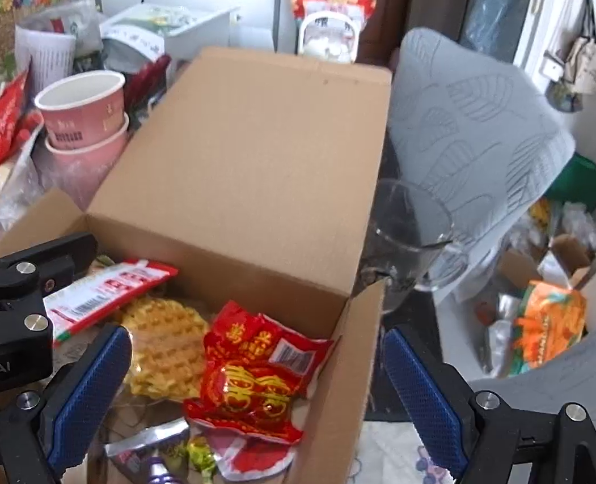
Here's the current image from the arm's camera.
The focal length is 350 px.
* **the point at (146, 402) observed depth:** 23.6 cm
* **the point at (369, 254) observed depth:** 27.4 cm
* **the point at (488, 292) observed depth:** 125.2 cm
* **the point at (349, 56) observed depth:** 48.6 cm
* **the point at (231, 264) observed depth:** 24.9 cm
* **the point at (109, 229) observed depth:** 26.3 cm
